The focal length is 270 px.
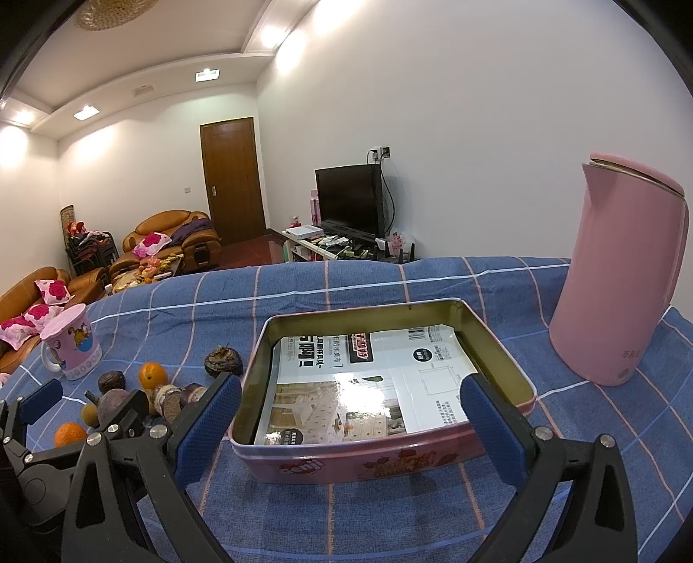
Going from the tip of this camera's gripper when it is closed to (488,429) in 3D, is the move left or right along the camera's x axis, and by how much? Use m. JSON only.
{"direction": "right", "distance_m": 0.049}

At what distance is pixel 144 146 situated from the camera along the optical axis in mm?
2678

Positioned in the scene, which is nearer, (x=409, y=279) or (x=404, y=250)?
(x=409, y=279)

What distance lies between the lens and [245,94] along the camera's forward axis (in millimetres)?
3214

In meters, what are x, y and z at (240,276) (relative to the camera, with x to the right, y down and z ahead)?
(-0.144, -0.029, 0.332)

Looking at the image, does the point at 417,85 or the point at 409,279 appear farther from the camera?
the point at 417,85

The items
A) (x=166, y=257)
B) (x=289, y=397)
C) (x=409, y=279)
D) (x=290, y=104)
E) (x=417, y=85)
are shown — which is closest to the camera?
(x=289, y=397)

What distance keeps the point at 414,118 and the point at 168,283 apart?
144.4 centimetres

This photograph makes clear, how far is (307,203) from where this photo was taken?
2.73 m

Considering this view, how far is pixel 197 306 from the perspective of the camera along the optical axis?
313 mm

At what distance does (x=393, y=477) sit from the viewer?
0.15 metres

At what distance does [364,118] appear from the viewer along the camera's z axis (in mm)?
1538

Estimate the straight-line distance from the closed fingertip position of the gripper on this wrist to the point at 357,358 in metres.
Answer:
0.14

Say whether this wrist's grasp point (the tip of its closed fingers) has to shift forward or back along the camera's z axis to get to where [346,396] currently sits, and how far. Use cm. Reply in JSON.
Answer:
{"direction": "forward", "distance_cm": 9.1}

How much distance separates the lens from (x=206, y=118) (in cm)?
306.7

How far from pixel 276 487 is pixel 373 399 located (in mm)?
109

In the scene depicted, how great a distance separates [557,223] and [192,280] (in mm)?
1153

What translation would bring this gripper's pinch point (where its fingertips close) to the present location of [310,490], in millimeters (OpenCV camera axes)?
(-26, 92, 13)

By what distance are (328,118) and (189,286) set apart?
7.169ft

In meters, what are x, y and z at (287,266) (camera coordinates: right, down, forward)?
(-0.079, -0.041, 0.337)

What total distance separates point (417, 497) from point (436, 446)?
0.132ft

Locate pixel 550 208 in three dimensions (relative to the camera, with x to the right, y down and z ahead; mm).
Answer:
(788, -352, 773)

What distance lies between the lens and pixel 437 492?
133 millimetres

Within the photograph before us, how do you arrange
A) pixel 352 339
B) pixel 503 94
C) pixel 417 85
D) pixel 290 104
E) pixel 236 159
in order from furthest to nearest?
1. pixel 236 159
2. pixel 290 104
3. pixel 417 85
4. pixel 503 94
5. pixel 352 339

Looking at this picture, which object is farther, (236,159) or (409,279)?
(236,159)

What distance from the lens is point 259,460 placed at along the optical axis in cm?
12.9

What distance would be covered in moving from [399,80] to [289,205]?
7.613 feet
